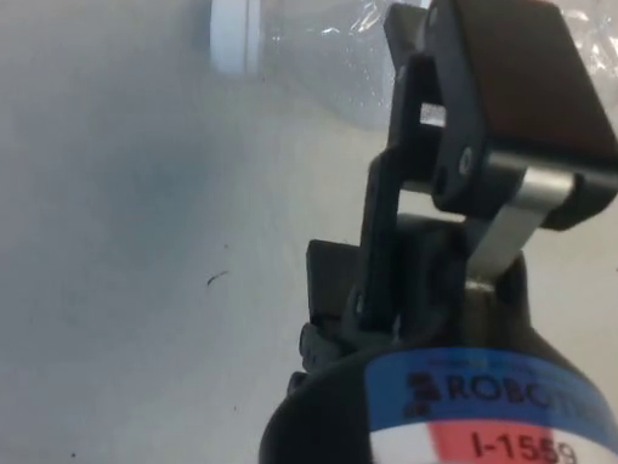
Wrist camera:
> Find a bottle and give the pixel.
(332,30)
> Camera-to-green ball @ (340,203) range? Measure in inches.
Not in this picture
